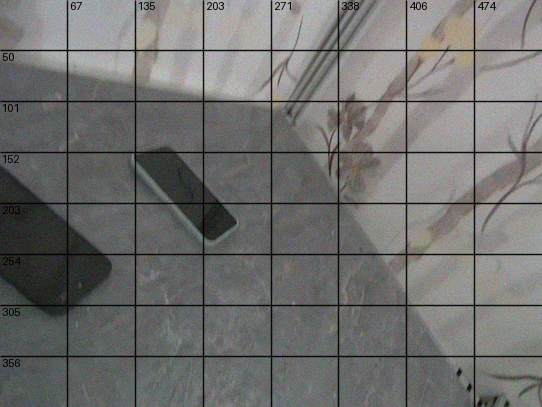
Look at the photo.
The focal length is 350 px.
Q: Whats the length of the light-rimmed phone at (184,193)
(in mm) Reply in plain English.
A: Around 152 mm, longest side.
